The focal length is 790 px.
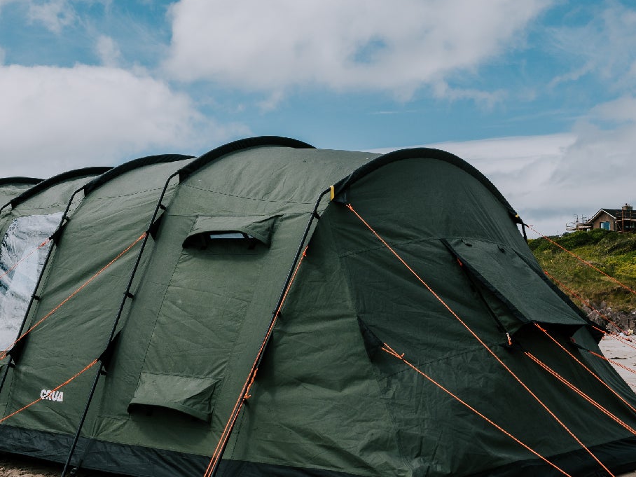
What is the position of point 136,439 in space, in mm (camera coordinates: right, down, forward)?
(-1541, 1697, 6564)

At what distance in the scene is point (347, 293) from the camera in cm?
625

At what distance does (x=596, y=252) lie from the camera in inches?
1919

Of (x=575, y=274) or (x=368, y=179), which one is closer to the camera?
(x=368, y=179)

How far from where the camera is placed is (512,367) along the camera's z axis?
266 inches

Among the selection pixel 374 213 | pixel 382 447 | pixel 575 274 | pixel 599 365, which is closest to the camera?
pixel 382 447

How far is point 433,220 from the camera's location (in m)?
7.30

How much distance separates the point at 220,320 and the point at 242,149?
2035 millimetres

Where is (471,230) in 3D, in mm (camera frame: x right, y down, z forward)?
(1431, -74, 7711)

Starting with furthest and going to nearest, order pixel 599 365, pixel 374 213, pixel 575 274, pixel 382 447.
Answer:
pixel 575 274
pixel 599 365
pixel 374 213
pixel 382 447

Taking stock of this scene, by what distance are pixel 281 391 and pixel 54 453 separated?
8.03ft

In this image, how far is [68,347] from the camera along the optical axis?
7266mm

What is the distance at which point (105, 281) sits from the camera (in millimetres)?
7361

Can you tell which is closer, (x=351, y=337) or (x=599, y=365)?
(x=351, y=337)

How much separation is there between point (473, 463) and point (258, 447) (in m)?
1.59

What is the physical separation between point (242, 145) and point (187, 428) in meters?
2.92

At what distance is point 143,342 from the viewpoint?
6.84 m

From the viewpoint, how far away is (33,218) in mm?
8422

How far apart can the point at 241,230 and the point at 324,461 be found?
6.63ft

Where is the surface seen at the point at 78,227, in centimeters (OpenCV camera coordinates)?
(-247, -11, 791)

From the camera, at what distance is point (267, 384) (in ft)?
20.3

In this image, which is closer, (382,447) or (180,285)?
(382,447)

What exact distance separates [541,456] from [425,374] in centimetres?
121
